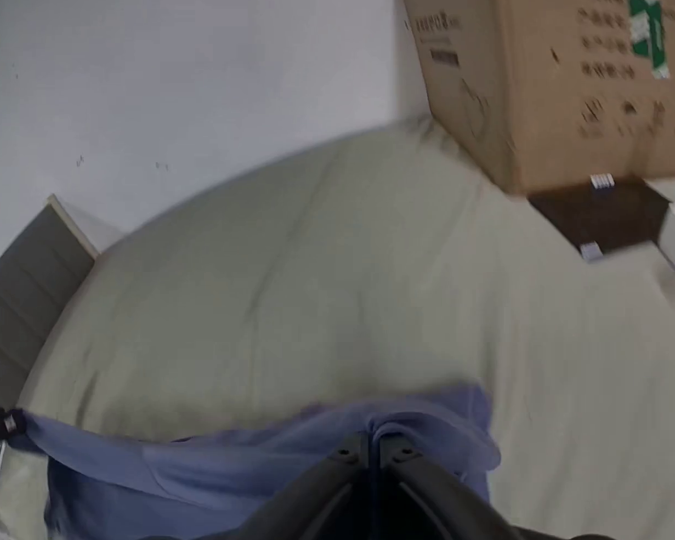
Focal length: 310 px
3D distance between the spot at pixel [410, 310] and the spot at pixel [304, 136]: 32 in
farther-by the spot at pixel [107, 351] vs the spot at pixel [410, 310]: 7 in
farther item, the spot at pixel [561, 176] vs the spot at pixel [128, 143]: The spot at pixel [128, 143]
the spot at pixel [514, 217] camera depth: 16 in
the spot at pixel [304, 136] z-depth: 38 in
distance camera to the spot at pixel [468, 330]: 12 in
point-to-point distance the spot at pixel [107, 351]–the spot at pixel [128, 143]: 31 in
